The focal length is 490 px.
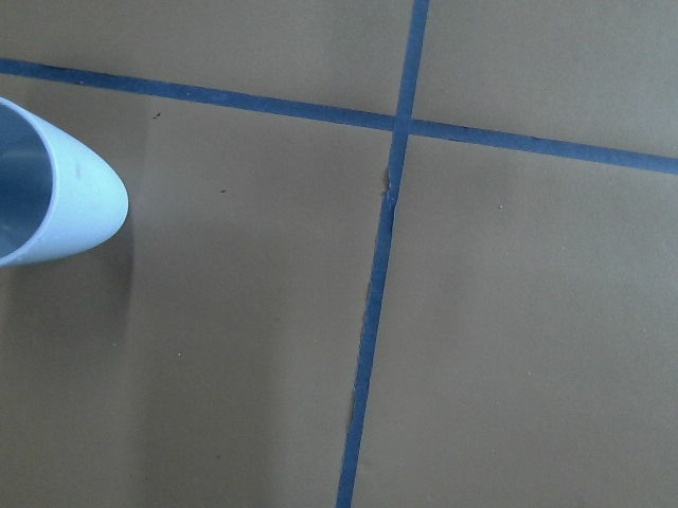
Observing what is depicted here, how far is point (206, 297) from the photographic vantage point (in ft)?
1.066

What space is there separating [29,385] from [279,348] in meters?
0.169

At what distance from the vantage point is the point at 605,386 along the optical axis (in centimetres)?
32.9

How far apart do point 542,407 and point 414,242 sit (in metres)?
0.141

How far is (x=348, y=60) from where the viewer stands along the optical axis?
32.0 cm

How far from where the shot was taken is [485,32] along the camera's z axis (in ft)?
1.053

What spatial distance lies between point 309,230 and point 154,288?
11.0cm

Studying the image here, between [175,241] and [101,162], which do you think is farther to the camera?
[175,241]

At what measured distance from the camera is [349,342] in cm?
32.7

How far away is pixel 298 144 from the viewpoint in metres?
0.322

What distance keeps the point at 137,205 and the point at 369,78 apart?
17.4 centimetres

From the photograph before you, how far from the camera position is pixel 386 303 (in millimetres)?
326

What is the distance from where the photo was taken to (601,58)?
1.057 feet

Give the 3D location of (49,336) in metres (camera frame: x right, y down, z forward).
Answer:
(-0.193, 0.056, 0.325)

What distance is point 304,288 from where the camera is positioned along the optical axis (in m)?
0.325

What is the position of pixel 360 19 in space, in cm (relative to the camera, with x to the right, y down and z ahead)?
(1.3, -15.2, 32.0)

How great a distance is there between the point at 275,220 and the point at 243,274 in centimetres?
4.2

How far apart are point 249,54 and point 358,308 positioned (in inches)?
7.15

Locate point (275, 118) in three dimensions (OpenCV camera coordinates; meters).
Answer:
(-0.042, -0.088, 0.321)
